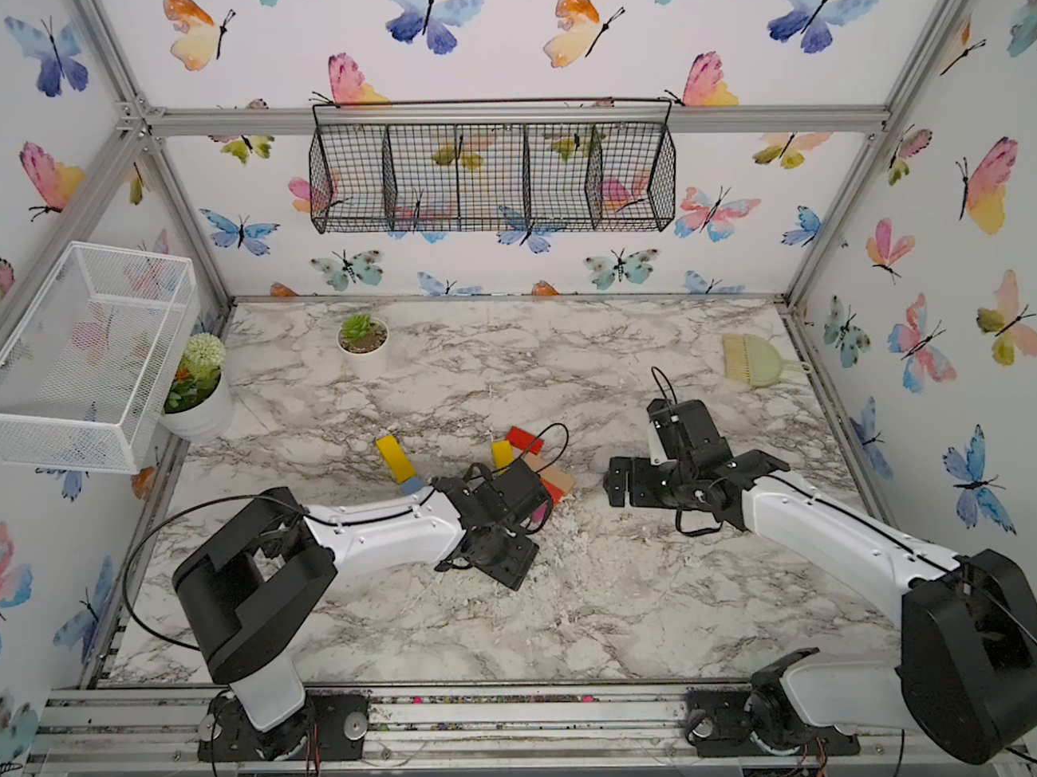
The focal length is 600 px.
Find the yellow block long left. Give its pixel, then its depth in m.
(404, 471), 0.983 m
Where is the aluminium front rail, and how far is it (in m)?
(637, 720), 0.763 m
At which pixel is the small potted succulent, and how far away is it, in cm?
(363, 338), 105.8 cm
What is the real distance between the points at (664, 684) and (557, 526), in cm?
25.1
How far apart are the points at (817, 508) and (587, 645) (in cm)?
40.4
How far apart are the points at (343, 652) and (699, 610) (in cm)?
50.0
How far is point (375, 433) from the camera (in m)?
1.034
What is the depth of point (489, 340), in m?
1.170
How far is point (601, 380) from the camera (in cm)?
110.7
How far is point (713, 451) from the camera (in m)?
0.692
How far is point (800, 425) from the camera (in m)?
1.045
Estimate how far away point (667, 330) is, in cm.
118.6
